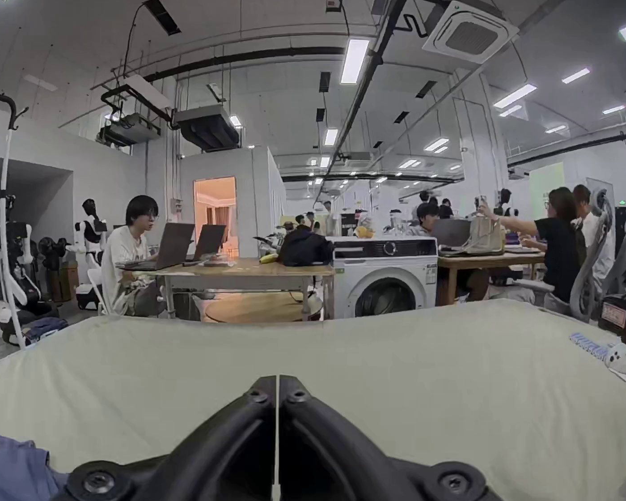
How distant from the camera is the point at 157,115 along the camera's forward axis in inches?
181.77

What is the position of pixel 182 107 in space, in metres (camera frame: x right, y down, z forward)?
(-3.047, -3.589, 5.054)

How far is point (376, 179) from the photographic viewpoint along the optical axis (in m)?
7.61

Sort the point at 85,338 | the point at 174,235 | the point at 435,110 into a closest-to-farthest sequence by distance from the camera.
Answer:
the point at 85,338 → the point at 174,235 → the point at 435,110

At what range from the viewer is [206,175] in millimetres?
5742

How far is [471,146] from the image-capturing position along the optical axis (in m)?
5.45

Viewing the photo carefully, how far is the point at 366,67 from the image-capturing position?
11.879 feet

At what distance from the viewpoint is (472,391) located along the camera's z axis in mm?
407

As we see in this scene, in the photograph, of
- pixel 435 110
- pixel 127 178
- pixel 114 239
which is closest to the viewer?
pixel 114 239

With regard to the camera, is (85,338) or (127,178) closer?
(85,338)

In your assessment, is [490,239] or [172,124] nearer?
[490,239]

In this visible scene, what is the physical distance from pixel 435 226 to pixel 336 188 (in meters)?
6.25

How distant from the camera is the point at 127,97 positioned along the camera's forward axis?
3639mm

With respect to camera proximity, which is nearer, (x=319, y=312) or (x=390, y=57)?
(x=319, y=312)

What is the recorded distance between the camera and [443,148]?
266.47 inches

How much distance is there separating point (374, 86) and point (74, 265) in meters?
8.15

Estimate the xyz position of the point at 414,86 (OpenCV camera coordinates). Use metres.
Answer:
(3.061, -4.659, 6.058)

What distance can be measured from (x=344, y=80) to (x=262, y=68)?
2.66 m

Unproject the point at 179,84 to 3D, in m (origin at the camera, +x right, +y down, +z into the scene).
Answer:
(-3.057, -4.158, 4.807)

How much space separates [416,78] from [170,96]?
6.26m

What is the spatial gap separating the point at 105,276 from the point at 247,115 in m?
6.70

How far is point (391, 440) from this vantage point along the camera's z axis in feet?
1.02

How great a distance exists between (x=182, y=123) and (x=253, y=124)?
2790 millimetres
